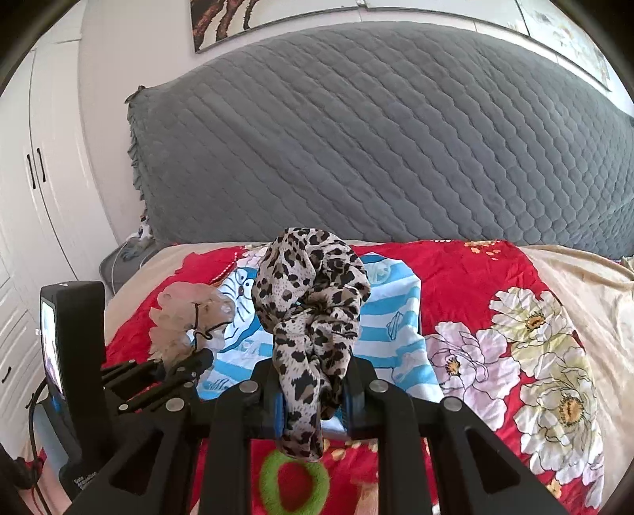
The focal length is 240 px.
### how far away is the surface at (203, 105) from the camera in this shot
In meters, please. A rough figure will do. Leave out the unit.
0.49

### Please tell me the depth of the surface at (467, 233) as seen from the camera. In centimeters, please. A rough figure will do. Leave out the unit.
49

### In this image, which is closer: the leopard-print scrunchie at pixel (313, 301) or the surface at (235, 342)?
leopard-print scrunchie at pixel (313, 301)

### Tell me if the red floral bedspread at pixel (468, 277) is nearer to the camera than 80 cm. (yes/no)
Yes

